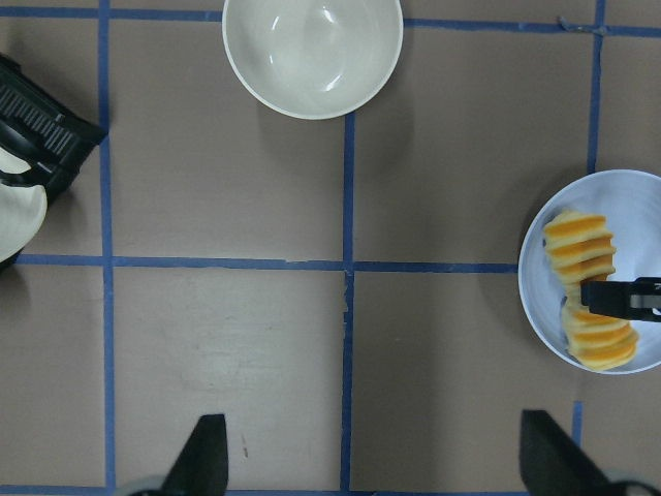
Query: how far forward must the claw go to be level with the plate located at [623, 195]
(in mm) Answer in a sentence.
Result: Along where the gripper points, the separation between its tips and the plate located at [623, 195] is 333 millimetres.
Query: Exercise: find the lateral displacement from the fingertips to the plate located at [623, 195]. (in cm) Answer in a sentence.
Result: The lateral shift required before the jaws line up with the plate located at [623, 195] is 27.6 centimetres right.
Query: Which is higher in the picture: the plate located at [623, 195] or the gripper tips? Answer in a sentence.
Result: The plate located at [623, 195] is higher in the picture.
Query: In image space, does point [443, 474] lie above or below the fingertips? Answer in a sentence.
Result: Point [443, 474] appears below the fingertips in the frame.
